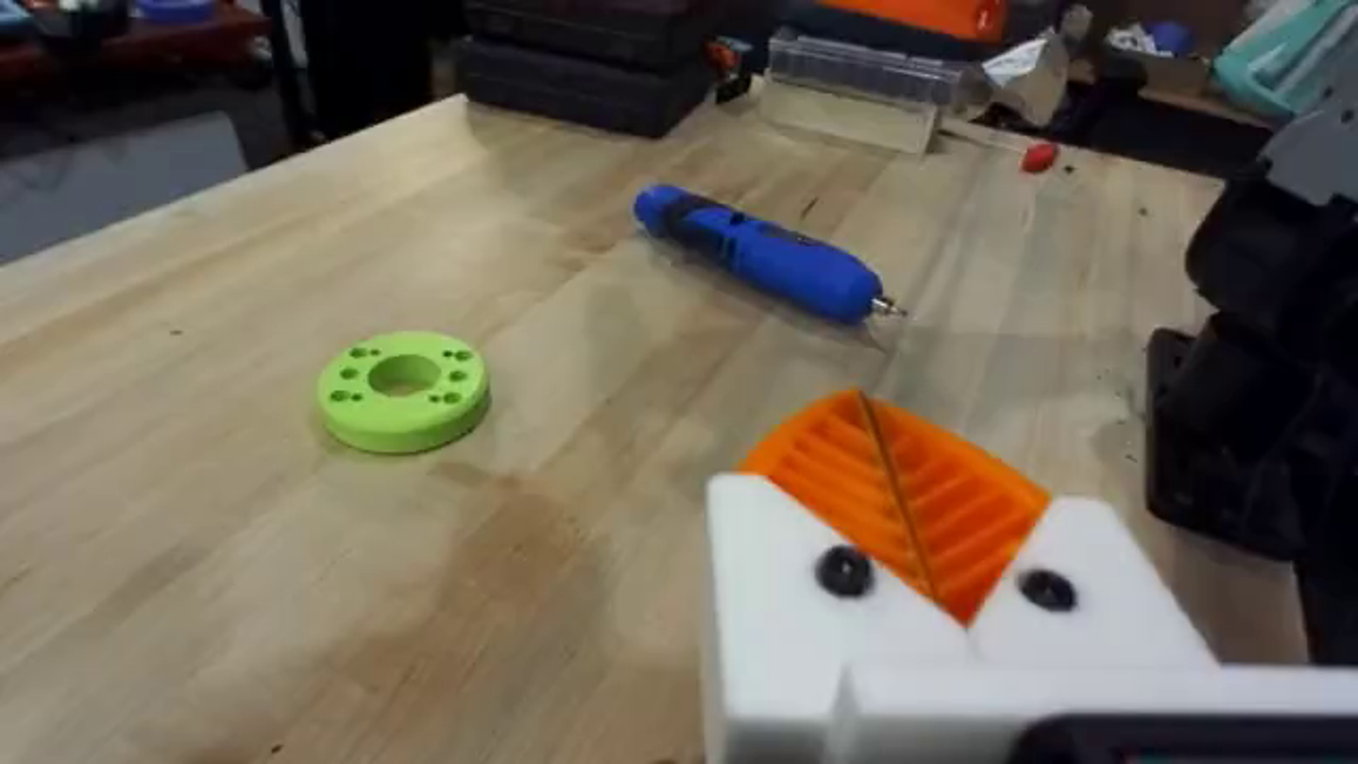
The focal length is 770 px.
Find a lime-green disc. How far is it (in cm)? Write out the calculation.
Pixel: (404, 389)
Endpoints: (317, 392), (489, 392)
Span in pixels = 489 - 317 = 172 px
Real span ≈ 8.9 cm
Distance from the camera = focal length × real span / span in pixels = 770 × 8.9 / 172 = 39.8 cm
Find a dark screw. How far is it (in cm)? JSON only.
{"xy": [841, 569], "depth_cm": 13.7}
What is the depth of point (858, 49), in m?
0.790
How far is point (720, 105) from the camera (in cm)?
89.0
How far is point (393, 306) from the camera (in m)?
0.512
